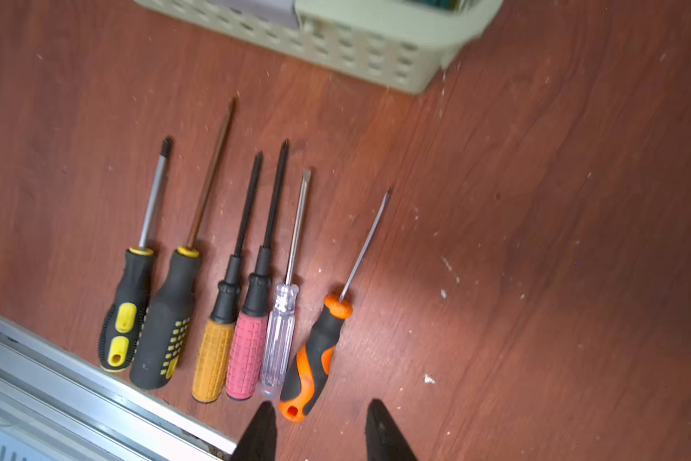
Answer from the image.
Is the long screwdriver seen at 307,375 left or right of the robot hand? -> left
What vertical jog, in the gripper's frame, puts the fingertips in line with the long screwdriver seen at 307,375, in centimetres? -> down by 5.6
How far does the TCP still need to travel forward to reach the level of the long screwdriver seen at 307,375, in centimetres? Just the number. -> 6.9
